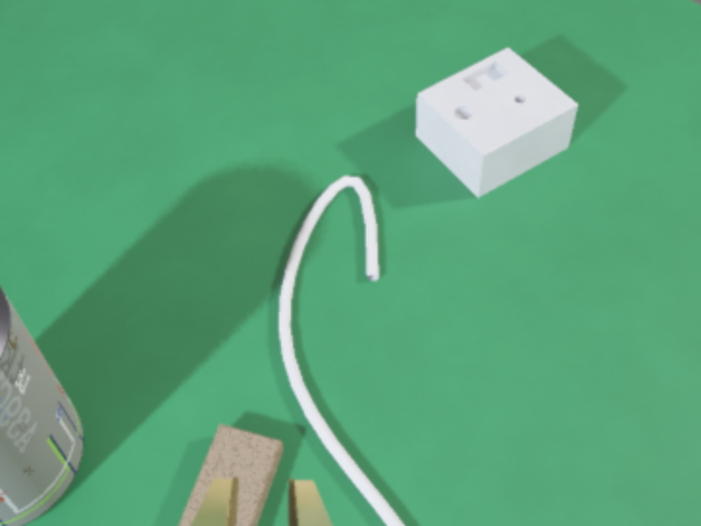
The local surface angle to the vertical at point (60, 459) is 0°.
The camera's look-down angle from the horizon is 54°.
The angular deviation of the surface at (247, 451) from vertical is 90°.
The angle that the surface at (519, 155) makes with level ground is 90°.
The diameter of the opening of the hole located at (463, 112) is 0.01 meters.
